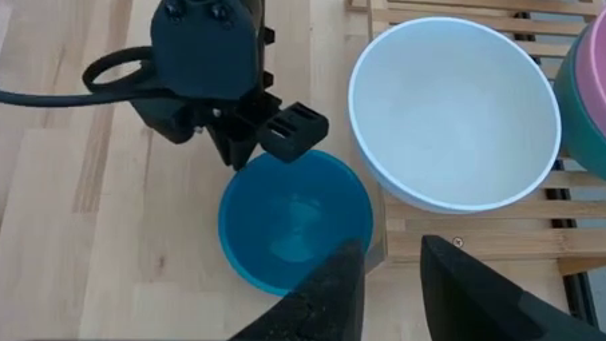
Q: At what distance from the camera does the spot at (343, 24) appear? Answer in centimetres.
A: Around 60.7 cm.
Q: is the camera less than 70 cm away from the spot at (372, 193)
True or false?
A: True
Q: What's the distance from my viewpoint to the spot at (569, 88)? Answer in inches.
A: It's about 11.8 in away.
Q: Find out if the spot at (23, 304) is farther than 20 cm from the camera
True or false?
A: True
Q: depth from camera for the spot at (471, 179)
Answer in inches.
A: The spot at (471, 179) sits about 11.9 in away.
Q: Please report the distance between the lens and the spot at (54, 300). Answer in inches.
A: About 18.3 in.
